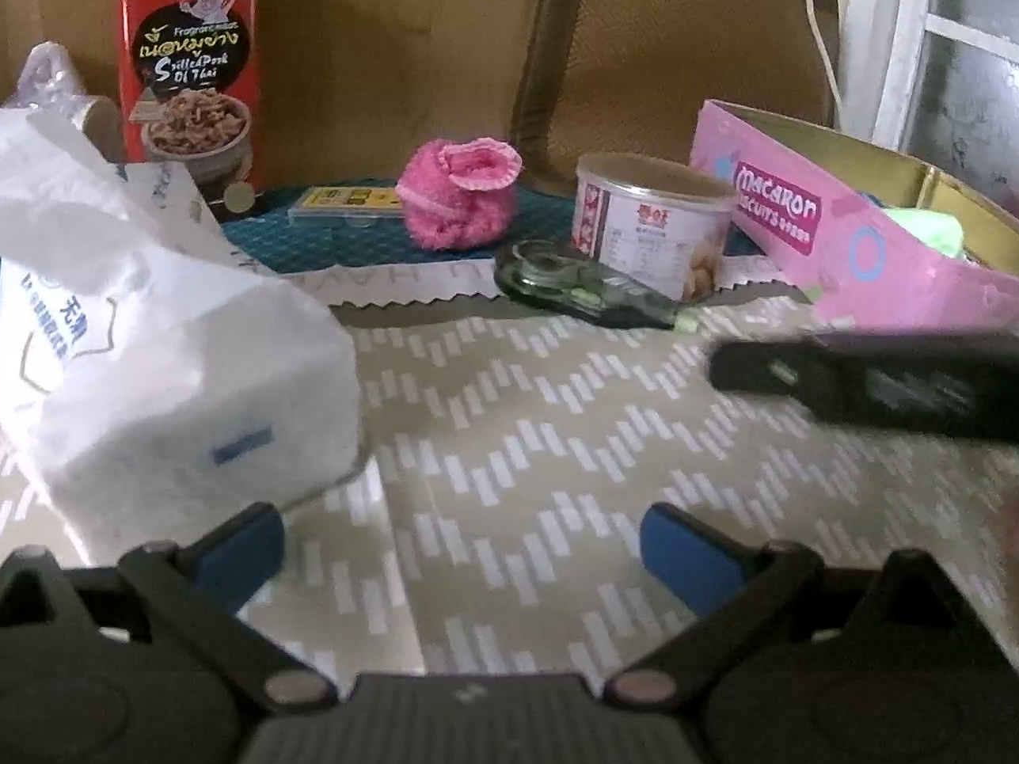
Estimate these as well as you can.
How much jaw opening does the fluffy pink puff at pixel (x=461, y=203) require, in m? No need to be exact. 0.06 m
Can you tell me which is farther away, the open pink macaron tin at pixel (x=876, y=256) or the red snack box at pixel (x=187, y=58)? the red snack box
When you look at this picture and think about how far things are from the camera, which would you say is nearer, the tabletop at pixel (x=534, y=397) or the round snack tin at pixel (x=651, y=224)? the tabletop
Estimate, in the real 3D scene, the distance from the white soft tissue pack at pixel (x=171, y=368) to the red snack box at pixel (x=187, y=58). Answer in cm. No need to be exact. 26 cm
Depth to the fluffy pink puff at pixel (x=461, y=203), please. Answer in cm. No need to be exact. 28 cm
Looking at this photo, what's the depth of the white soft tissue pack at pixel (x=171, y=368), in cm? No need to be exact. 12 cm
